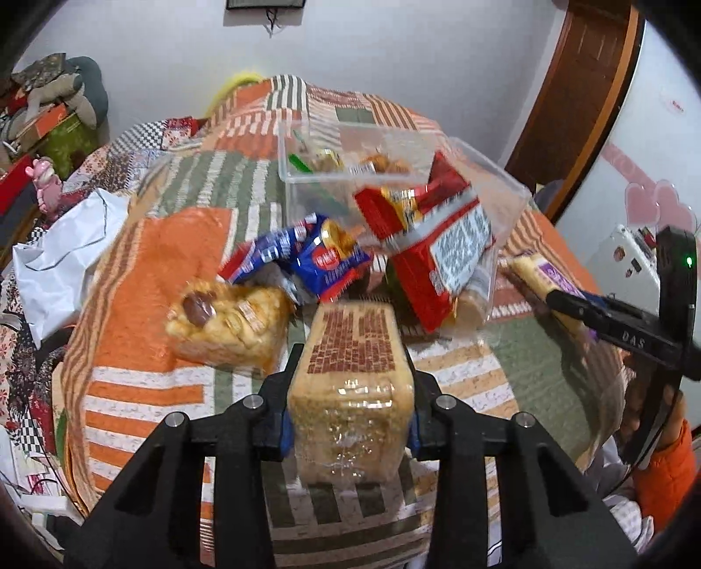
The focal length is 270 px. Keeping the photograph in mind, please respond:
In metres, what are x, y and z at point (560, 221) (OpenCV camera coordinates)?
(1.096, -0.320, 1.072)

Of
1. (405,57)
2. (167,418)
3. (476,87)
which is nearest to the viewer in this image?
(167,418)

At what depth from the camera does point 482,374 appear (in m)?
0.157

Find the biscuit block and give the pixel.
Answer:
[352,385]

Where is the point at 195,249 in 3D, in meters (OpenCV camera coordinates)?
(-0.144, -0.031, 0.218)

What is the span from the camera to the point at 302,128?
0.274 m

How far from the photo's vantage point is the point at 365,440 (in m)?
0.075

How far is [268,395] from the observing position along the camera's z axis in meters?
0.081

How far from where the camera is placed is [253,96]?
1.872ft

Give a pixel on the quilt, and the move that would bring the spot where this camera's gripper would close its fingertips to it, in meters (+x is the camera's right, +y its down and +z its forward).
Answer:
(145, 272), offset (-0.191, -0.045, 0.066)

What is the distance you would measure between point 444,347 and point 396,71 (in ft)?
5.628

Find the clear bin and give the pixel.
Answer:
[503, 192]

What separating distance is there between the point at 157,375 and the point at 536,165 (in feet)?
7.874

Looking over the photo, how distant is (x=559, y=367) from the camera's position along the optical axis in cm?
16.7

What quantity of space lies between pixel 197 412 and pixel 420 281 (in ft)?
0.498

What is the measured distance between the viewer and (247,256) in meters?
0.154

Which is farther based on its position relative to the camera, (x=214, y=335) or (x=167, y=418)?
(x=214, y=335)

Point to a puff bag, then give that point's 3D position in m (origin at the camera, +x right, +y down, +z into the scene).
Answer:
(228,319), at (-0.069, 0.021, 0.139)

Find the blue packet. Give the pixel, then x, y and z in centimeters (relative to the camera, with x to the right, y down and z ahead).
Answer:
(306, 262), at (-2.6, -1.2, 15.7)

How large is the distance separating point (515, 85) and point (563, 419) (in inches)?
92.03

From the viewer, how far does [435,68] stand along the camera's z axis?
125.0cm

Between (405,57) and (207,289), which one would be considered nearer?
(207,289)
